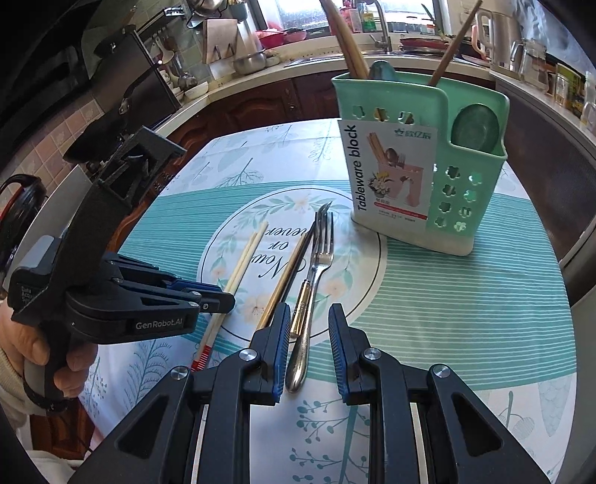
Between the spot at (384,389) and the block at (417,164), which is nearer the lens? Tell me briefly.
Closer: the spot at (384,389)
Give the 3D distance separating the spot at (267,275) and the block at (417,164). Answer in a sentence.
It comes to 159 mm.
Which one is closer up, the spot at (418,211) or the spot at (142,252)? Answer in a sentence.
The spot at (418,211) sits closer.
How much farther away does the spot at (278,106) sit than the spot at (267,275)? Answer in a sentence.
The spot at (278,106) sits 507 mm further back.
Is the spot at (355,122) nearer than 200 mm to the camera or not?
yes
